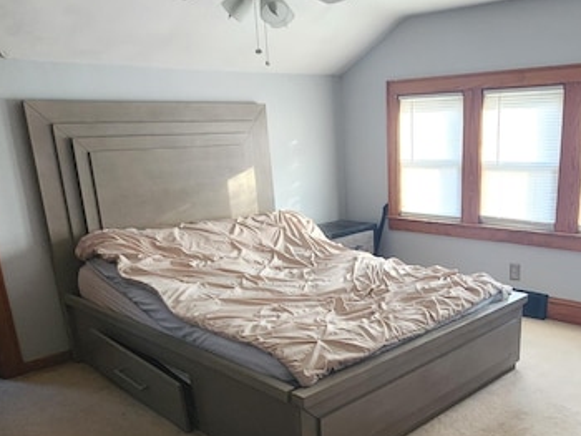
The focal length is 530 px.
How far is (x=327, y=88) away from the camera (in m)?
4.95

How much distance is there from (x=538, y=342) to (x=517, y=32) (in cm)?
218

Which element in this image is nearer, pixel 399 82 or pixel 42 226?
pixel 42 226

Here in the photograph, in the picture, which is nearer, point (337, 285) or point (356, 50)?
point (337, 285)

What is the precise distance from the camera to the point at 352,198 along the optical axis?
513 centimetres

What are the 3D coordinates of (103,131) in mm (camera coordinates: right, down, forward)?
(-1162, -532, 3714)

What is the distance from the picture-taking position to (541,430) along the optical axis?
7.68 ft

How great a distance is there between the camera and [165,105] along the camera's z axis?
3953 millimetres

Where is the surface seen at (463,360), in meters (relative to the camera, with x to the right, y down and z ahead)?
(0.89, 0.73, 2.60)

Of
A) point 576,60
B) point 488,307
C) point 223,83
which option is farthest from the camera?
point 223,83

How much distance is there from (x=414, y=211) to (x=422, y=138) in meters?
0.64

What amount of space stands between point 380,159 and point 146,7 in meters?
2.27

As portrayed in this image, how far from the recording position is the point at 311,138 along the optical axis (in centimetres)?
485

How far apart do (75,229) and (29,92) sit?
845mm

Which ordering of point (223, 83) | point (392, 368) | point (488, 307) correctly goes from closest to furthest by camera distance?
point (392, 368) → point (488, 307) → point (223, 83)

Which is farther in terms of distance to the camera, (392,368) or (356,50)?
(356,50)

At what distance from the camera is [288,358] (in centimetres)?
210

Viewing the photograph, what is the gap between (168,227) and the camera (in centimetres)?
388

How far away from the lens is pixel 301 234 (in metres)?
3.96

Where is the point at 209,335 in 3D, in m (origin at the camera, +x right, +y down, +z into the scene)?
(-0.36, 0.54, 2.47)

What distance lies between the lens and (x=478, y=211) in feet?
13.7

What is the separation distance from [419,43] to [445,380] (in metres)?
2.86

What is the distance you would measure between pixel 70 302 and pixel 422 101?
3012mm
